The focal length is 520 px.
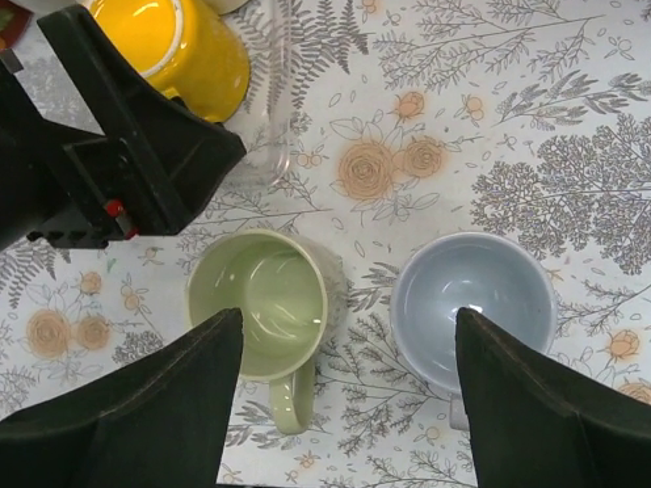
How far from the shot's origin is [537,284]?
259mm

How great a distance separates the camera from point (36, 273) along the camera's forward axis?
431 mm

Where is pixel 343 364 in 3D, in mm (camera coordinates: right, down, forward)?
(13, 88, 375)

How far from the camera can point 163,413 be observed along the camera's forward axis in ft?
0.29

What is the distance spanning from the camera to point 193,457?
10.5 centimetres

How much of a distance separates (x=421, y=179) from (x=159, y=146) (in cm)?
18.9

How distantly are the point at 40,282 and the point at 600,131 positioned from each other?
17.42 inches

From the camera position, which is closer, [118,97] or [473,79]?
[118,97]

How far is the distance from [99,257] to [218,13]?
0.21 m

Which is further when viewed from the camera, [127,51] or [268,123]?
[268,123]

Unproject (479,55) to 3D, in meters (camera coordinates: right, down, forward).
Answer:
(0.109, -0.132, 0.359)

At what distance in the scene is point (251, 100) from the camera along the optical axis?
394 mm

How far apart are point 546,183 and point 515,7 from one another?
12.5cm

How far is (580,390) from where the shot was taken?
0.08 m

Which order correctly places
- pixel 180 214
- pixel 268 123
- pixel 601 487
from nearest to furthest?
pixel 601 487 → pixel 180 214 → pixel 268 123

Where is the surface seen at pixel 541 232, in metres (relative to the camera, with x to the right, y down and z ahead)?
(0.149, -0.008, 0.347)

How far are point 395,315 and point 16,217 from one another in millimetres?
182

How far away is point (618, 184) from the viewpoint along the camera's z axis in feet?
1.11

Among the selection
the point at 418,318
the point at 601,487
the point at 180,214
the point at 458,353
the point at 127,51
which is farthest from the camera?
the point at 127,51

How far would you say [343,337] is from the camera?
375 millimetres

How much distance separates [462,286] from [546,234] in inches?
3.76

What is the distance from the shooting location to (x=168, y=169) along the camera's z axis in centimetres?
24.9
